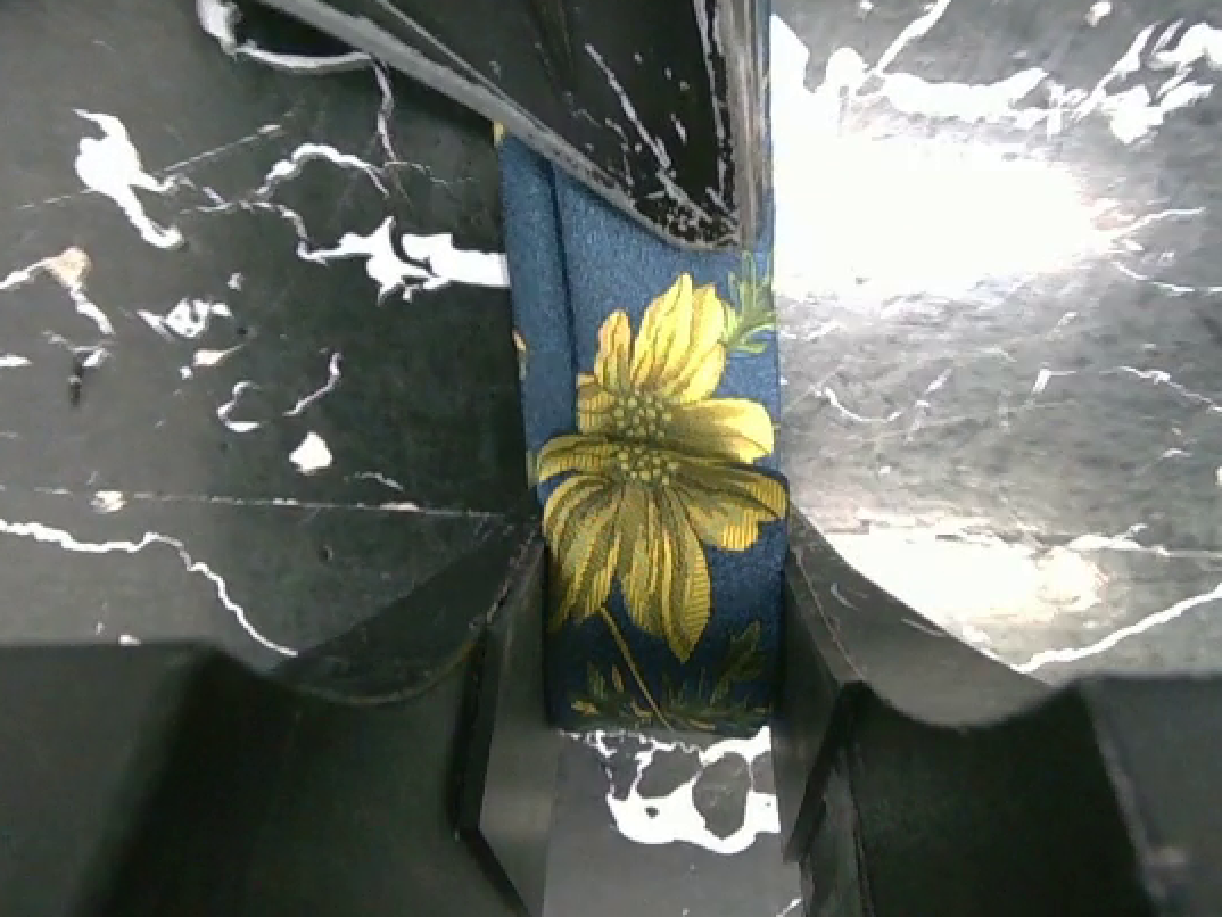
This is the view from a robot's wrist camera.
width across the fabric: 0.036 m
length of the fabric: 0.069 m
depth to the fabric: 0.124 m
